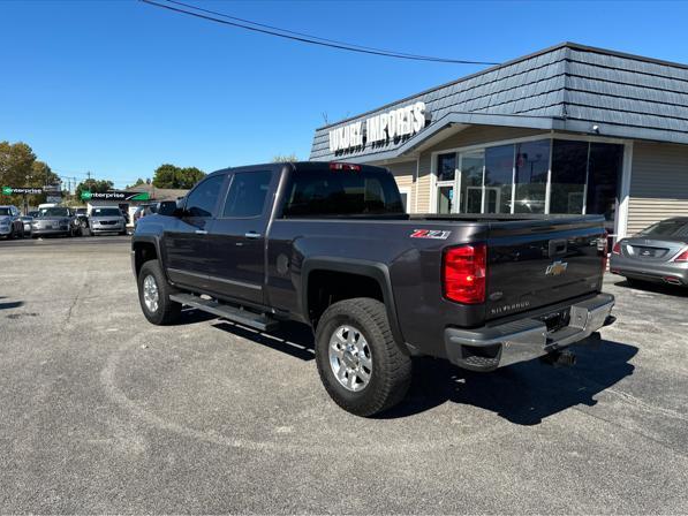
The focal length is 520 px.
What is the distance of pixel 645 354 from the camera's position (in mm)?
5490

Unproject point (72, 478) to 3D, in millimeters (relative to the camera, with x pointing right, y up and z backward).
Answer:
(-1577, -1280, -3013)

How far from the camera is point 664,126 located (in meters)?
11.5

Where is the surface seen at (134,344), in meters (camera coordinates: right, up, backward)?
(-2.34, -0.97, -5.80)

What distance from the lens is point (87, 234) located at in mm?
30758

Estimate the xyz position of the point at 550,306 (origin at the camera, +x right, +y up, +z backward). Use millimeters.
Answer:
(1538, -365, -3853)

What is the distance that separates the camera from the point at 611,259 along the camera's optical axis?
928 centimetres

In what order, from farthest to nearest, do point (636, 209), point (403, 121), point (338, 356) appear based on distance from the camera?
point (403, 121), point (636, 209), point (338, 356)

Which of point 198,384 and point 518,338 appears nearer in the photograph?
point 518,338

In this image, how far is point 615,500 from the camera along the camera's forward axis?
2812 mm

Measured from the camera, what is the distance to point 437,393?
438 cm

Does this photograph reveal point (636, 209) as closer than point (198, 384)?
No

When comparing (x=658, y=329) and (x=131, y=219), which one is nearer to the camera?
(x=658, y=329)

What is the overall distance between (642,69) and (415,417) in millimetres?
11278

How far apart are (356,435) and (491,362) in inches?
42.8

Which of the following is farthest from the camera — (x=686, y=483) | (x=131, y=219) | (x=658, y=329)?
(x=131, y=219)

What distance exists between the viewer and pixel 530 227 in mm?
3542

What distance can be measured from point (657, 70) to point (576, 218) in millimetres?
10193

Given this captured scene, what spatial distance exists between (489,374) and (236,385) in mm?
2317

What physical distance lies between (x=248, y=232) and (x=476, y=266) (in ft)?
8.11

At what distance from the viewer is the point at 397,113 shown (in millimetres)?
15749

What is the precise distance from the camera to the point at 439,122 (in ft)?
42.8

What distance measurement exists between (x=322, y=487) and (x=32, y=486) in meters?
1.63
